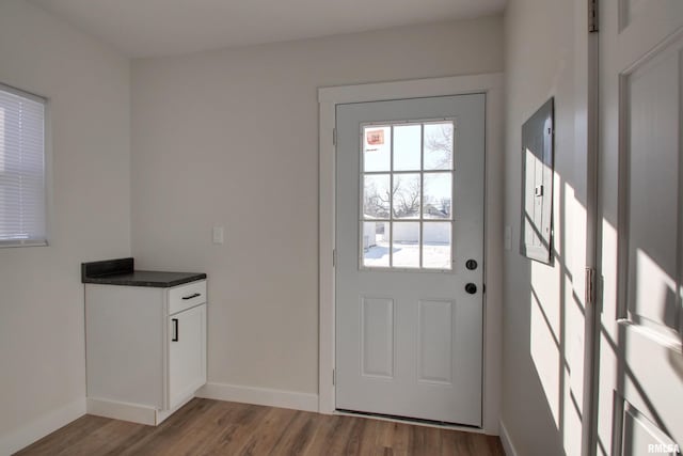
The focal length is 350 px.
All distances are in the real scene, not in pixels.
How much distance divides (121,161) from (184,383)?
5.61ft

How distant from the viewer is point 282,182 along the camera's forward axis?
8.18ft

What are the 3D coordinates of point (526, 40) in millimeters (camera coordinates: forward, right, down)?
(1701, 897, -910)

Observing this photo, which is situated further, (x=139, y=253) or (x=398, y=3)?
(x=139, y=253)

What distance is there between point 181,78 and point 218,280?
1557mm

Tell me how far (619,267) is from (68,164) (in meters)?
2.90

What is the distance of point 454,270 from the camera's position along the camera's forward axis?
224 centimetres

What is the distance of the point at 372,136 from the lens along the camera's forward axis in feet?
7.73

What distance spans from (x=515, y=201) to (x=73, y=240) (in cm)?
275

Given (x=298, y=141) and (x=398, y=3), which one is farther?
(x=298, y=141)

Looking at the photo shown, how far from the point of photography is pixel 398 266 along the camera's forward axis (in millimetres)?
2328

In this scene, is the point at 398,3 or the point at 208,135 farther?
the point at 208,135

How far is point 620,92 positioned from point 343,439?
7.06 ft

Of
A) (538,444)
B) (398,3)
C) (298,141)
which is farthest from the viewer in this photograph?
(298,141)

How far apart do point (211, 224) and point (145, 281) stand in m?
0.60

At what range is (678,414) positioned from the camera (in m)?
0.72

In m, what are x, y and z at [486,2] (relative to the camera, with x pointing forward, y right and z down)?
(2.04, 0.84, -1.31)

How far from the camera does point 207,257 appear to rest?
264 cm

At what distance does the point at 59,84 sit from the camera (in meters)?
2.22

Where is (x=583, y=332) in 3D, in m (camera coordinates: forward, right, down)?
(1.08, 0.74, 0.32)

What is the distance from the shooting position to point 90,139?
2.43m

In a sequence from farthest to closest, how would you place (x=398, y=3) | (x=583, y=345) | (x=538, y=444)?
(x=398, y=3) → (x=538, y=444) → (x=583, y=345)

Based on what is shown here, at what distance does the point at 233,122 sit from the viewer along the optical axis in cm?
258
